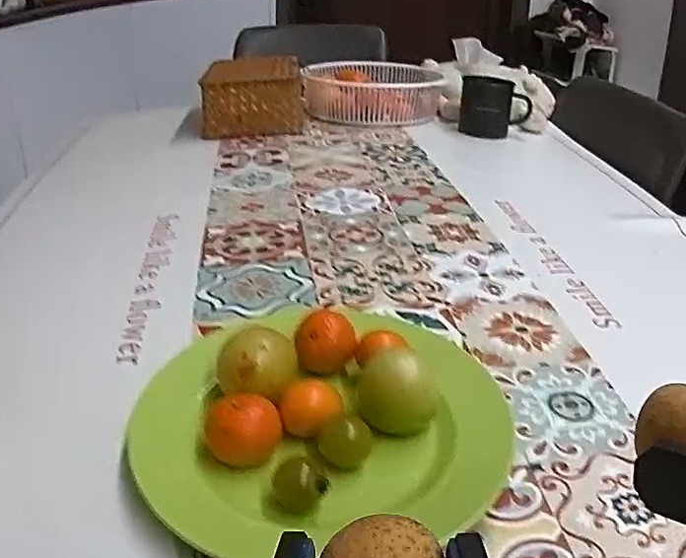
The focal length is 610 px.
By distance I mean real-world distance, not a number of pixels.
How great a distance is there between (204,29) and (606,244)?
1610 millimetres

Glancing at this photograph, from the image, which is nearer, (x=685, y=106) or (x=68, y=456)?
(x=68, y=456)

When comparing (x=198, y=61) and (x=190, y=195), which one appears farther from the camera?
(x=198, y=61)

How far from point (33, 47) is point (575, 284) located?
1.890 m

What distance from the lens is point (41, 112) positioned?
1828 mm

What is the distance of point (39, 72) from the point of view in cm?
176.4

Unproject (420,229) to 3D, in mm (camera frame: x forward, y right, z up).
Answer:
(620, 78, 52)

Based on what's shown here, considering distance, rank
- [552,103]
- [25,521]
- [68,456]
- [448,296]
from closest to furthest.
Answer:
1. [25,521]
2. [68,456]
3. [448,296]
4. [552,103]

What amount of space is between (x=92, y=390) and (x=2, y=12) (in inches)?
74.88

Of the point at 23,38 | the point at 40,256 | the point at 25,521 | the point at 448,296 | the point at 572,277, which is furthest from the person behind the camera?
the point at 23,38

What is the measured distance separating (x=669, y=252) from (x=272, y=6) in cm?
159.7

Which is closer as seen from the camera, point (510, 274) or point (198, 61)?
point (510, 274)

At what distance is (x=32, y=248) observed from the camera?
1.959 feet

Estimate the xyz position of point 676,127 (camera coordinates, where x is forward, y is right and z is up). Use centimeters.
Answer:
(79.2, 48.6, 24.8)

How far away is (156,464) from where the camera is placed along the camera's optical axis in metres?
0.303

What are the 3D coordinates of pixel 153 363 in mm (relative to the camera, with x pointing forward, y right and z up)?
(414, -135, -56)

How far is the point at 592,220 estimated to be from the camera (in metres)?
0.668

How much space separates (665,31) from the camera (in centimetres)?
172.5

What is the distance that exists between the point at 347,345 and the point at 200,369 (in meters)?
0.095

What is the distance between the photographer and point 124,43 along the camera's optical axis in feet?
5.867

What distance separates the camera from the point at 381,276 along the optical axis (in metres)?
0.526

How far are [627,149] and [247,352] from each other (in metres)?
0.782

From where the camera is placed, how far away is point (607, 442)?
0.344 metres
